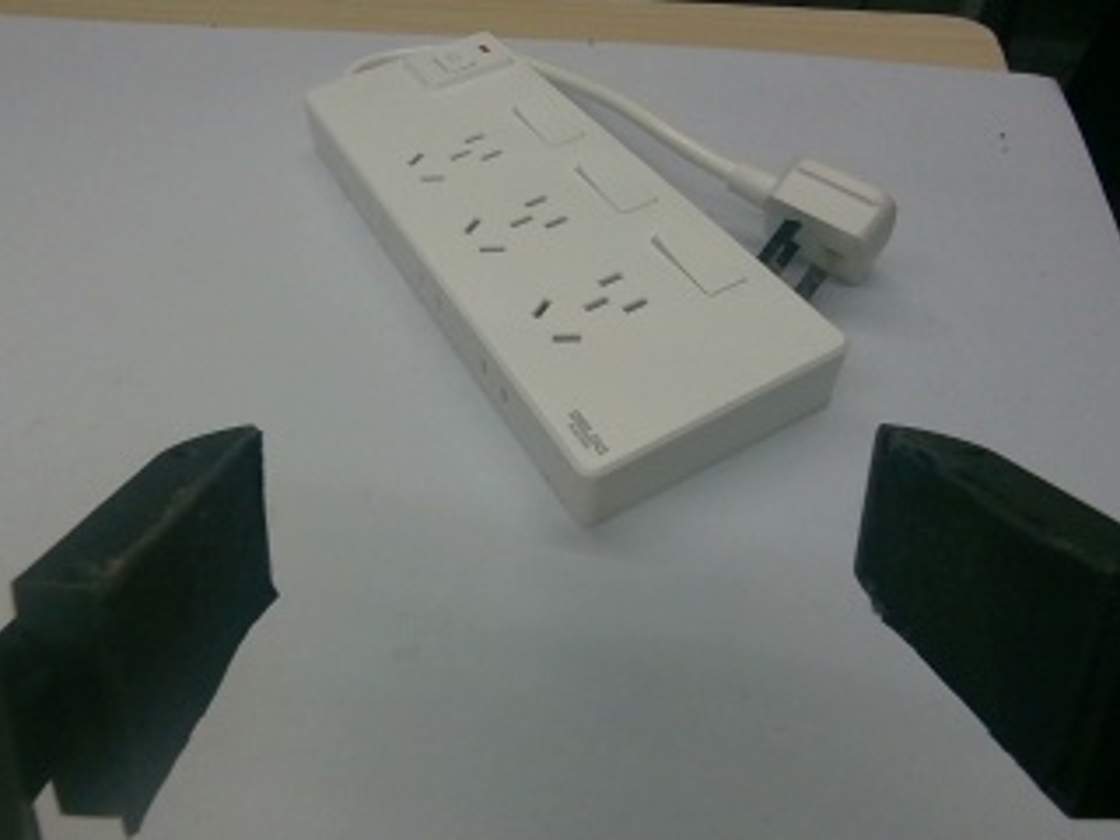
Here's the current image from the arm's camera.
- i wonder if the power strip is wider than 7 in
(yes/no)
- No.
- How far does the power strip lie from the point of view of this shot in inches?
- ~8.2 in.
